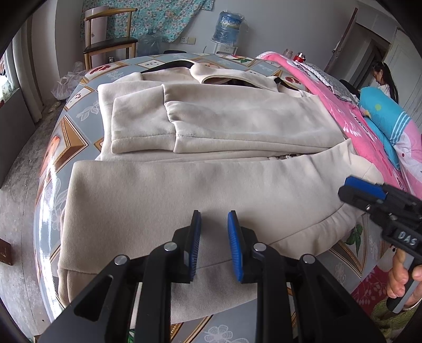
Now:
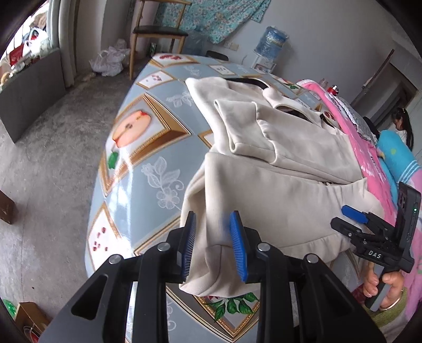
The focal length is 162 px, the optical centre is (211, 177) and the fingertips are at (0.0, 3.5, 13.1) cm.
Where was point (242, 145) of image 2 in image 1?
[117, 141]
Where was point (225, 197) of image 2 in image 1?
[80, 212]
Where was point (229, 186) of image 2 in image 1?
[88, 198]
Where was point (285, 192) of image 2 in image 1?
[189, 185]
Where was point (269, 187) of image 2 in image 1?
[154, 185]
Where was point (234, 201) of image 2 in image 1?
[96, 215]
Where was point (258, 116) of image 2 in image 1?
[167, 98]
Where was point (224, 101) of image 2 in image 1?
[123, 96]
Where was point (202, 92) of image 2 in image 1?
[108, 95]
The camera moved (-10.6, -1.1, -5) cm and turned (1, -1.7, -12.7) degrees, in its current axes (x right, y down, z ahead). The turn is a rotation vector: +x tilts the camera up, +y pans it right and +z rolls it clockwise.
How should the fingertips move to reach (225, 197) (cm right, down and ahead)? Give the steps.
Match in image 1: (80, 212)
Lens distortion: too large to triangulate
Depth ~ 13.9 cm
Right of the camera = (x - centre x) * depth / focal length = (225 - 211) * 13.9 / 162 = 1.2 cm
Down from the camera = (y - centre y) * depth / focal length = (197 - 177) * 13.9 / 162 = 1.7 cm
From the fingertips = (right, down, depth) - fingertips = (1.2, 1.7, 13.9) - (0.0, 3.5, 13.1) = (1.2, -1.8, 0.8) cm
If I closed now, would that point be between the fingertips? maybe
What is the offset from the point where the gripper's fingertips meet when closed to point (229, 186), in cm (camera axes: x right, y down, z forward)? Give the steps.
Match in image 1: (88, 198)
Lens distortion: too large to triangulate
Depth ~ 14.7 cm
Right of the camera = (x - centre x) * depth / focal length = (229 - 211) * 14.7 / 162 = 1.6 cm
Down from the camera = (y - centre y) * depth / focal length = (186 - 177) * 14.7 / 162 = 0.8 cm
From the fingertips = (right, down, depth) - fingertips = (1.6, 0.8, 14.7) - (0.0, 3.5, 13.1) = (1.6, -2.7, 1.6) cm
If I closed now, would that point be between the fingertips? no
